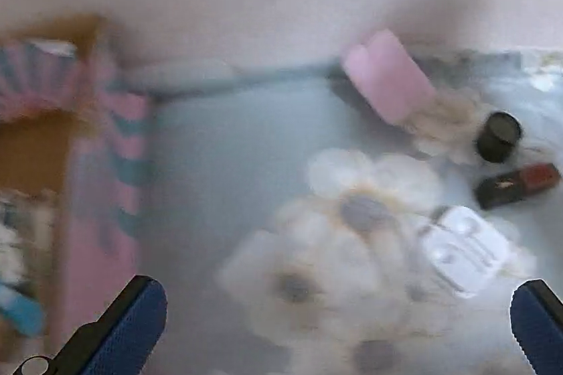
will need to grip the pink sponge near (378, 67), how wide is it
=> ~7 centimeters
